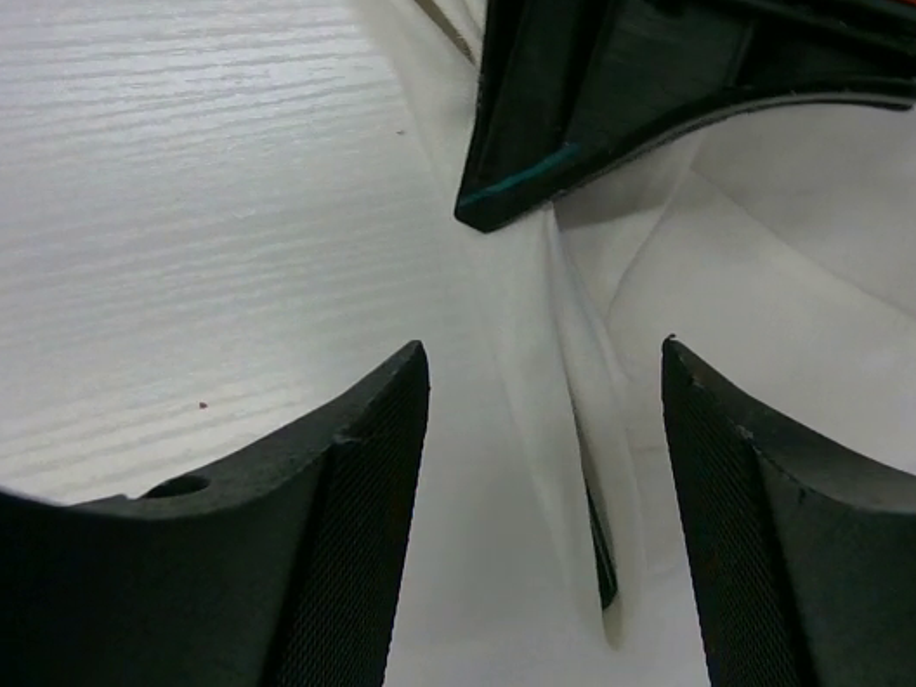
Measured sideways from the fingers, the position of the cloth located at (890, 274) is 12.4 cm to the right.
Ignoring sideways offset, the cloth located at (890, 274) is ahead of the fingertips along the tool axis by 7.3 cm.
